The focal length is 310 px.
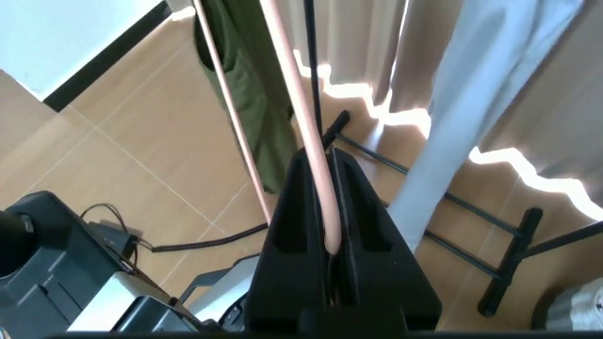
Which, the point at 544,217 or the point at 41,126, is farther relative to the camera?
the point at 41,126

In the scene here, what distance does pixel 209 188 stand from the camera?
1.208 metres

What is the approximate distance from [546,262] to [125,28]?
2.129 m

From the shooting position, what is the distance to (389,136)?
1156 mm

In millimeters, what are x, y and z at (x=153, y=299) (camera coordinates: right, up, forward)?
(-181, -162, 378)

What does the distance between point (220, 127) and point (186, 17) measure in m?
0.720

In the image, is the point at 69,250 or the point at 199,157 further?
the point at 199,157

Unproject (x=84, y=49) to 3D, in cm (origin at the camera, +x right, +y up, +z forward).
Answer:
(-110.4, 62.0, 156.1)

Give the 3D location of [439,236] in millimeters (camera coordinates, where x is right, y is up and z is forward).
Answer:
(454, -217, 981)

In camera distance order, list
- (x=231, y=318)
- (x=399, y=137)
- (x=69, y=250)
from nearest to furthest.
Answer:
(x=69, y=250) → (x=231, y=318) → (x=399, y=137)

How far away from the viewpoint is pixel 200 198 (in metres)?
1.199

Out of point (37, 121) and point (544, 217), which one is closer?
point (544, 217)

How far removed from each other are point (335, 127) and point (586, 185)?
0.838 metres

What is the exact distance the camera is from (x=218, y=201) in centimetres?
118.0

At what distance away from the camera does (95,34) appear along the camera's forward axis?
157.9cm

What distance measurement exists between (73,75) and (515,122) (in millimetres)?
1950

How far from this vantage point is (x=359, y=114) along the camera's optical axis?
1.217m

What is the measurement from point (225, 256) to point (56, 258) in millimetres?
712

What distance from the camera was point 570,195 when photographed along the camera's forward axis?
0.963 m

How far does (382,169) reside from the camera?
3.662ft

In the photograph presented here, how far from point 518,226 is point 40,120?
208.4 centimetres

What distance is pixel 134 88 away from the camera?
1484 millimetres

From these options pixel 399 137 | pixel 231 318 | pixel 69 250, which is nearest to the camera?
pixel 69 250
